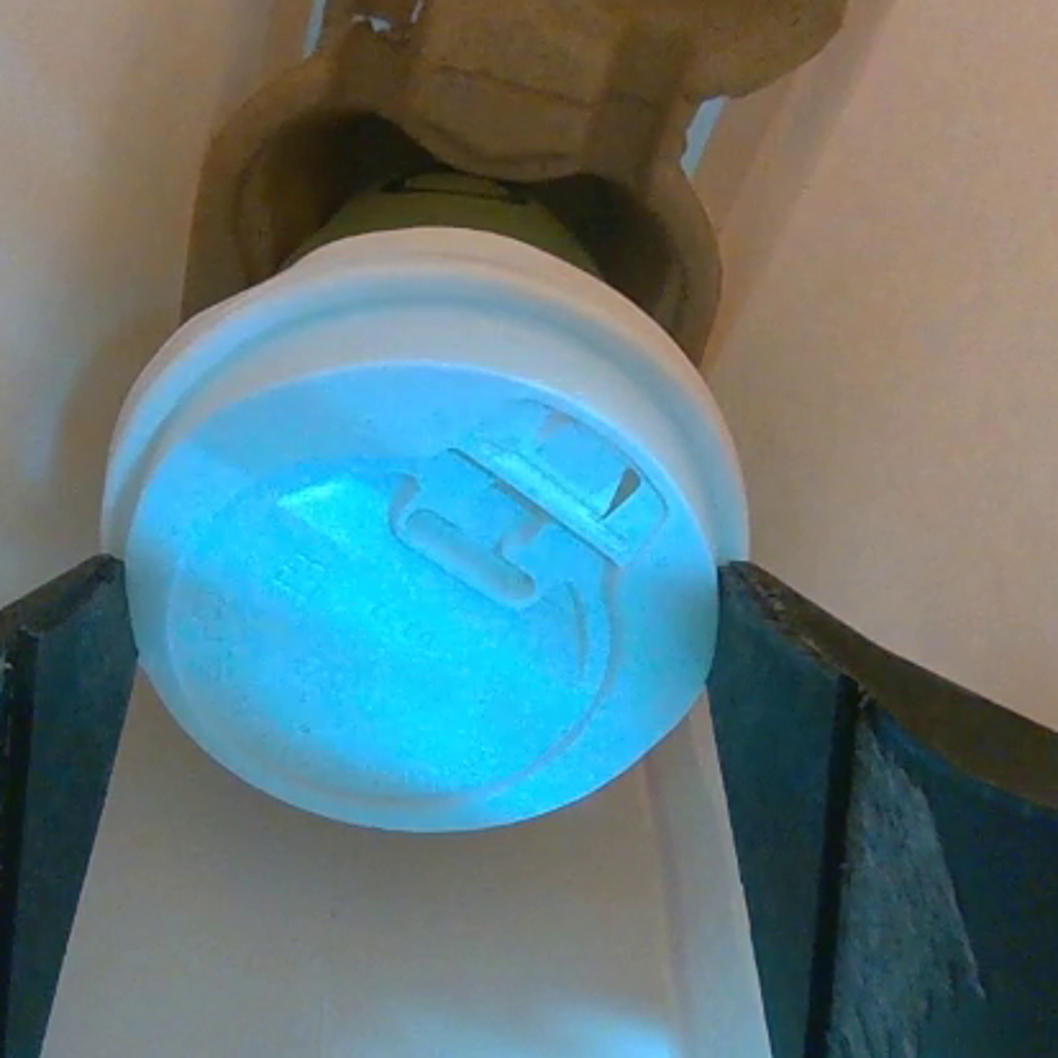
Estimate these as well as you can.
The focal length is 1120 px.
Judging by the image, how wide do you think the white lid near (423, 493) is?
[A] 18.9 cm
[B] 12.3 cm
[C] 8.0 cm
C
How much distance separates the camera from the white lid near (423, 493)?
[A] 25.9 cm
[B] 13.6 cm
B
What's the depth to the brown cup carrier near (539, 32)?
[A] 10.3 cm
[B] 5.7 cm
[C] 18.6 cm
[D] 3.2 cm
C
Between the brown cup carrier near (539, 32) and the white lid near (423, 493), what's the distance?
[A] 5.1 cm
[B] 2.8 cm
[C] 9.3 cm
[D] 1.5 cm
C
